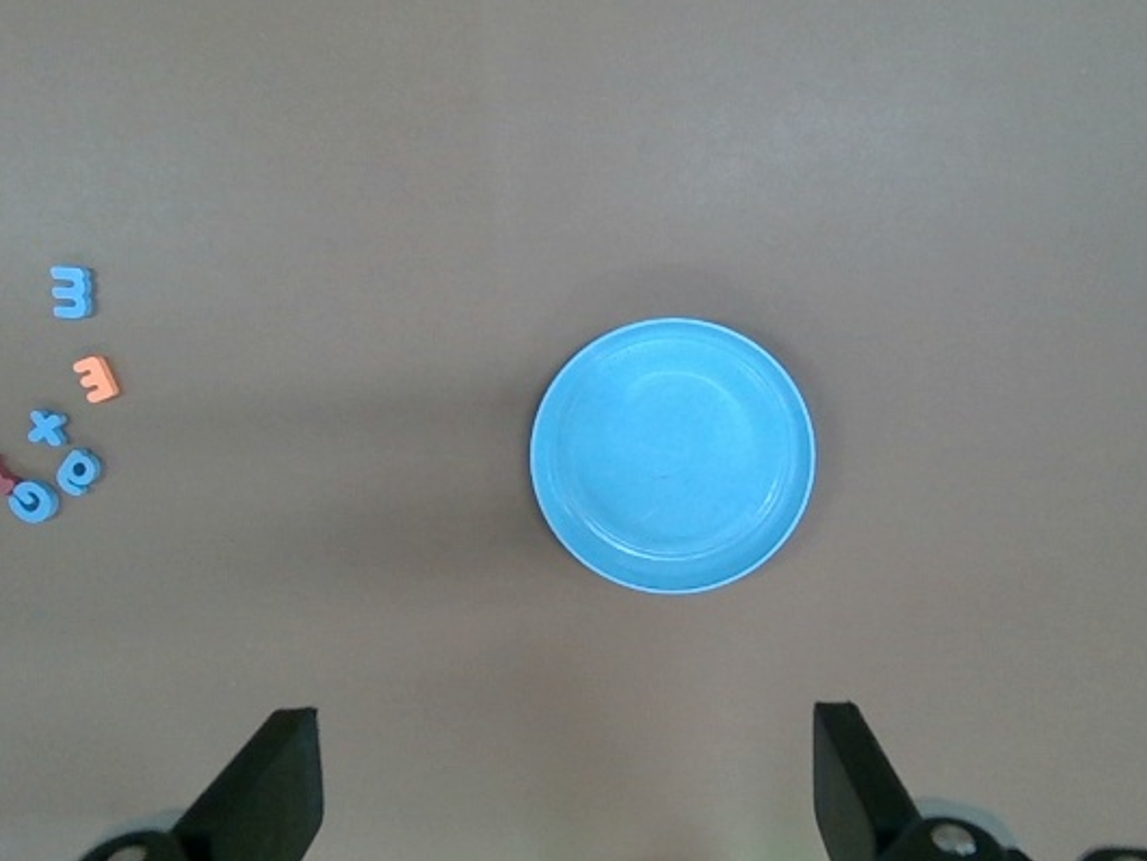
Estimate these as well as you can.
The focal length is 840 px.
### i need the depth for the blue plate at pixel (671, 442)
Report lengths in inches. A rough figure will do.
24 inches

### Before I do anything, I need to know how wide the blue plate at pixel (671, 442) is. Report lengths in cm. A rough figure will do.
20 centimeters

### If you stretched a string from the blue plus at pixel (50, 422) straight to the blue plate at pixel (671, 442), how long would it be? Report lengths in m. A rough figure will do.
0.46 meters

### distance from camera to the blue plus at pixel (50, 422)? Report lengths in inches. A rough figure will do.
24 inches

